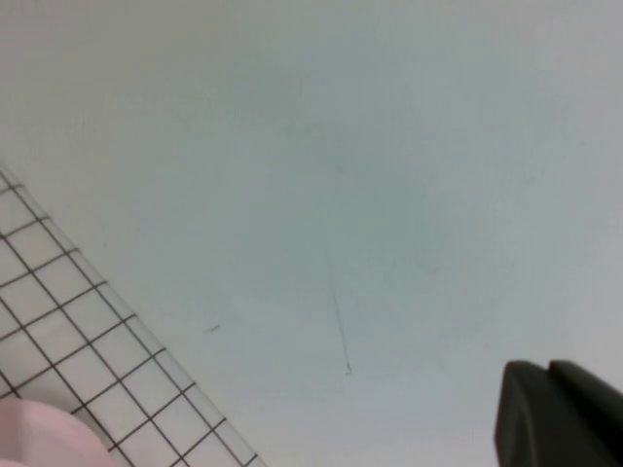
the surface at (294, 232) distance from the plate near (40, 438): 0.296 m
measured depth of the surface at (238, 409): 0.583 m
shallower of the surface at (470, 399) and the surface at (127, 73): The surface at (470, 399)
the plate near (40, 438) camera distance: 0.511 m
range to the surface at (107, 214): 0.567 m
